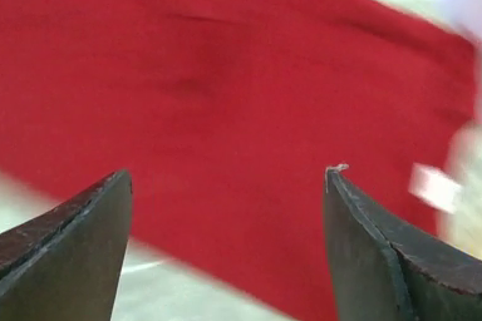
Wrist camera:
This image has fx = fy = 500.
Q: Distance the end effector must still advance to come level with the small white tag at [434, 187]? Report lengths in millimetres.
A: 144 millimetres
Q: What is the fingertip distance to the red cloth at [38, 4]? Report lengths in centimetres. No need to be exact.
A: 25 centimetres
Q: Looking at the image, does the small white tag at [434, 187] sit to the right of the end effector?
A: yes
